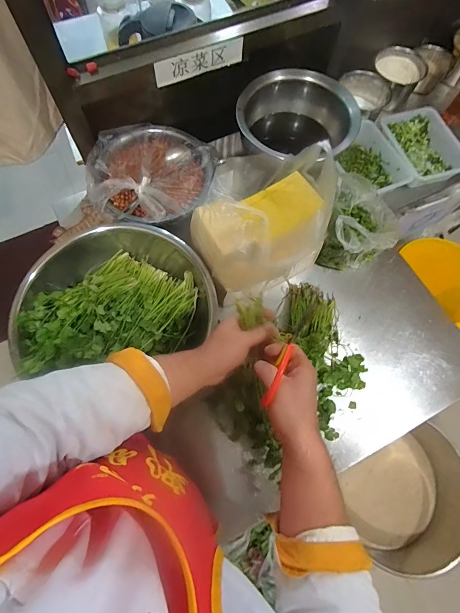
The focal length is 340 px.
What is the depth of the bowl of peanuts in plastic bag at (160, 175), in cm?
80.4
